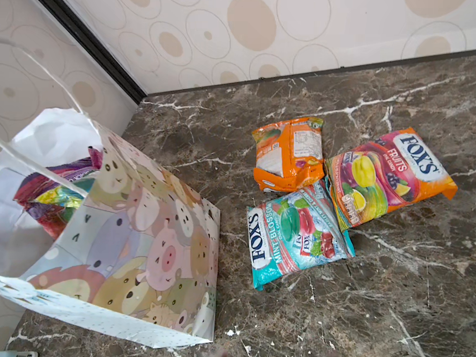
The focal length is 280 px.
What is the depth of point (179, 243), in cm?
32.6
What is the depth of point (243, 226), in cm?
47.7
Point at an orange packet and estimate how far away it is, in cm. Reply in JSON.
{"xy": [289, 165], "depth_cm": 43.7}
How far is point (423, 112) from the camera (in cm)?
44.6
